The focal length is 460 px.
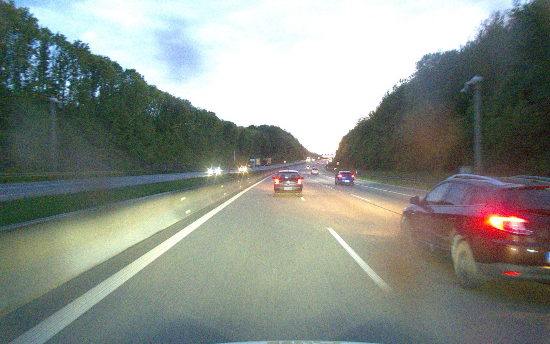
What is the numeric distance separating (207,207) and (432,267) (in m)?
11.5

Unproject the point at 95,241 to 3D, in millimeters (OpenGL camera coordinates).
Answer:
(-2944, -1101, -7410)

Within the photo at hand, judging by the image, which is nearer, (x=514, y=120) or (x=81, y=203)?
(x=81, y=203)

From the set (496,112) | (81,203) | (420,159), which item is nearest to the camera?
(81,203)

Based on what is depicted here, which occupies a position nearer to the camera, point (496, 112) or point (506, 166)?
point (506, 166)

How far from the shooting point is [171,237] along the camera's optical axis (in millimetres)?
10097

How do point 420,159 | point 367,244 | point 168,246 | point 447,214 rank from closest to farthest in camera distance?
point 447,214, point 168,246, point 367,244, point 420,159

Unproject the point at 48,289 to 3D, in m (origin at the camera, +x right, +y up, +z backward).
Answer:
(-2.77, -1.38, -5.54)

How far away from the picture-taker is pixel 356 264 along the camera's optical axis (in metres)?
7.57

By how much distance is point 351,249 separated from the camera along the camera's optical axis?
900 centimetres

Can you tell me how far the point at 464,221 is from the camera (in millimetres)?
6373

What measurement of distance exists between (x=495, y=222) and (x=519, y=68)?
54368 millimetres

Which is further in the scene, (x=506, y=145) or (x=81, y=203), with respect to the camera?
(x=506, y=145)

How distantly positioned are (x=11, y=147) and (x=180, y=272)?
2873 inches

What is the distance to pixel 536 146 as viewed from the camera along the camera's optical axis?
38663 mm

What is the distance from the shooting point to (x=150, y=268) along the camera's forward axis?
697cm

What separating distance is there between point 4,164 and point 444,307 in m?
62.3

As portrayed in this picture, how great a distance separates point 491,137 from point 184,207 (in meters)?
34.5

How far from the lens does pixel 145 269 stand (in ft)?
22.6

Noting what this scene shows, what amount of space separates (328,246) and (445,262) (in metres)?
2.51

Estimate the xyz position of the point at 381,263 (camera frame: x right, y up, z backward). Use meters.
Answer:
(1.70, -1.50, -7.76)

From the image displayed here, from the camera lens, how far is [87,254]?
6.93 m

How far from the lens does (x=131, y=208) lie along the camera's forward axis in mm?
9458
